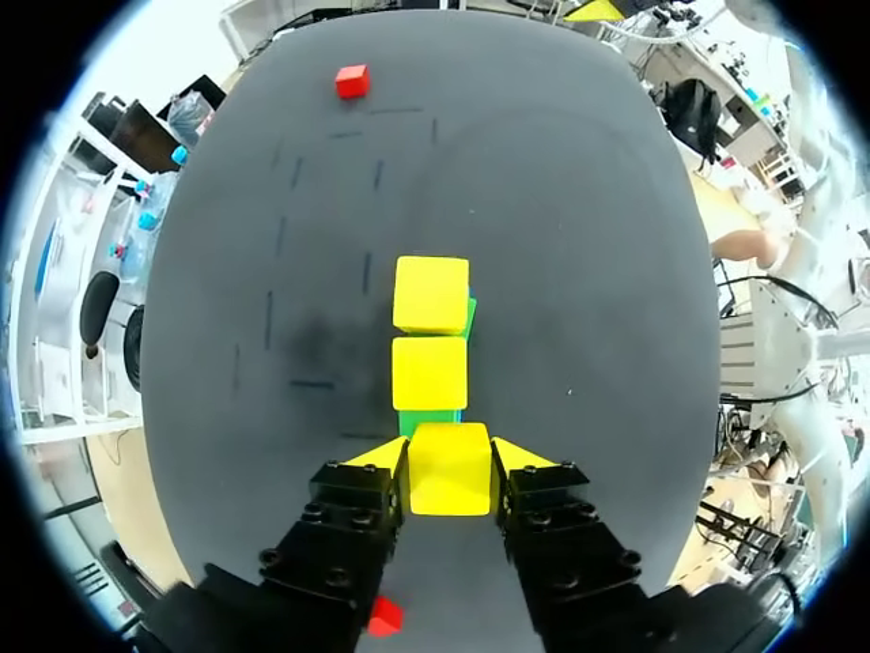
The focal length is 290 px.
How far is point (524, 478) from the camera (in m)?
0.073
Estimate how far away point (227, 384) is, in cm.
19.1
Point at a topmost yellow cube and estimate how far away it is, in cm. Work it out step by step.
Position in the image: (430, 299)
Endpoints: (429, 332), (432, 257)
Apparent span = sqrt((432 - 429)^2 + (332 - 257)^2) = 75 px
Actual span: about 3.2 cm
Depth = focal length * actual span / apparent span = 290 * 3.2 / 75 = 12.4 cm
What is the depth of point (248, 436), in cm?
18.8
